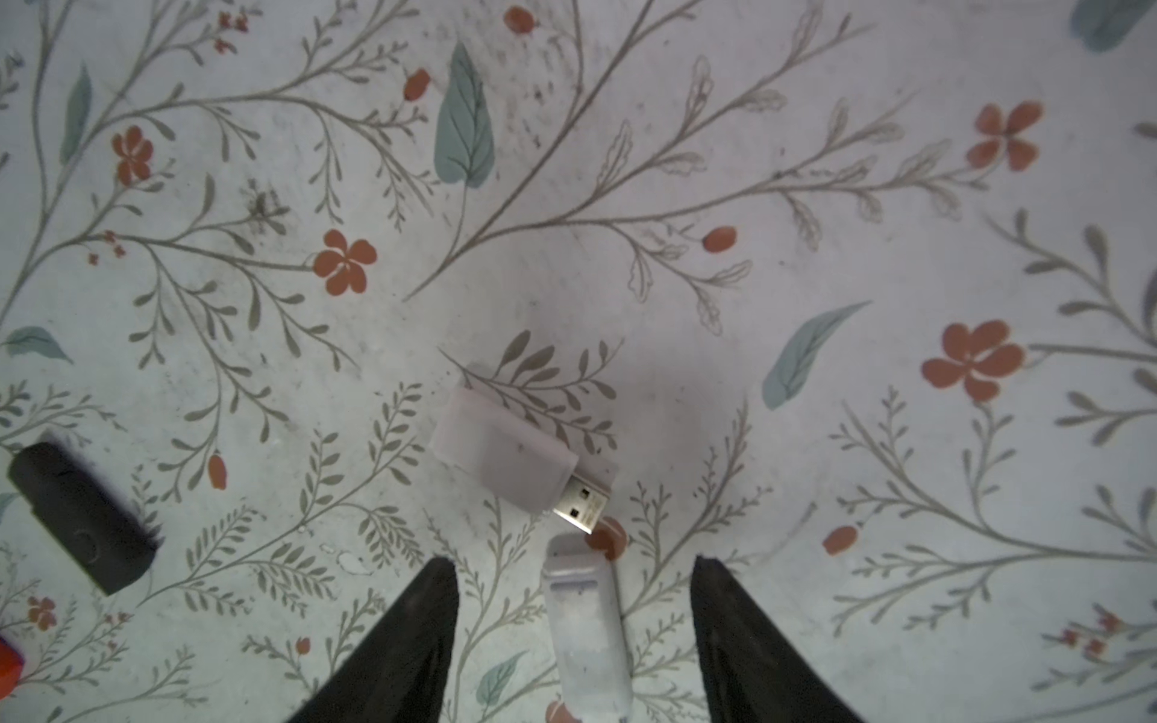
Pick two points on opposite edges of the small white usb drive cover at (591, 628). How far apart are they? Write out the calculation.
Actual span ~ 1.9 cm
Endpoints: (551, 636), (621, 623)
Apparent span = sqrt((621 - 551)**2 + (636 - 623)**2) = 71 px
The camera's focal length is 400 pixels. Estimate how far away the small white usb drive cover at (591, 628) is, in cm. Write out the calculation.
Distance = focal length * actual span / apparent span = 400 * 1.9 / 71 = 10.7 cm
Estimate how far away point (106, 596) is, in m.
0.134
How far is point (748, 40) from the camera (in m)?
0.094
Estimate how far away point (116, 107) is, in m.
0.122
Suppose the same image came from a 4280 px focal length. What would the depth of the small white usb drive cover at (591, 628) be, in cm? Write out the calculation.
Distance = focal length * actual span / apparent span = 4280 * 1.9 / 71 = 114.5 cm
